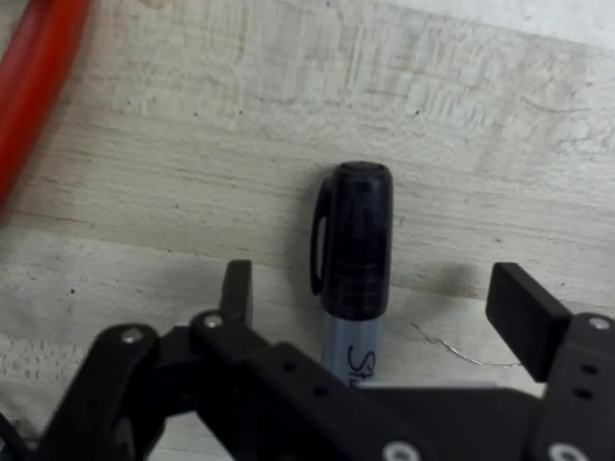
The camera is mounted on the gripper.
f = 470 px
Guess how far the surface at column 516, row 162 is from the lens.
Maybe 16.5 centimeters.
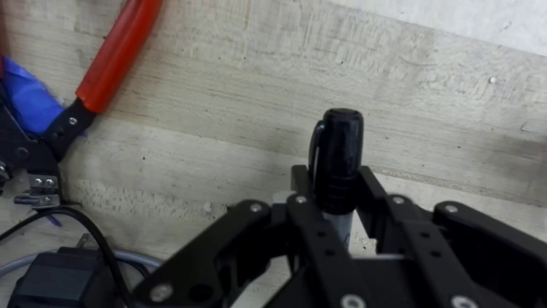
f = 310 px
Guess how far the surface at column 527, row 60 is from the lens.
Maybe 18.7 centimeters.
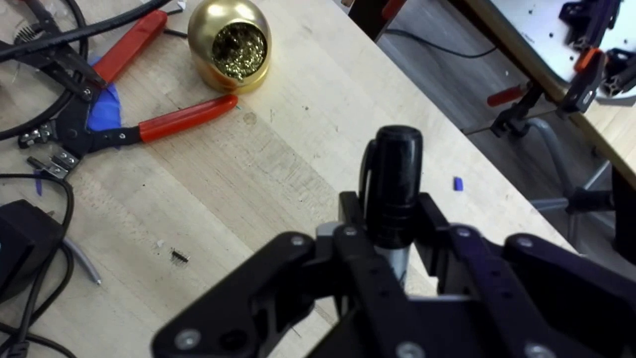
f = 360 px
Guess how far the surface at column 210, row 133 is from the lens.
Maybe 33.2 centimeters.
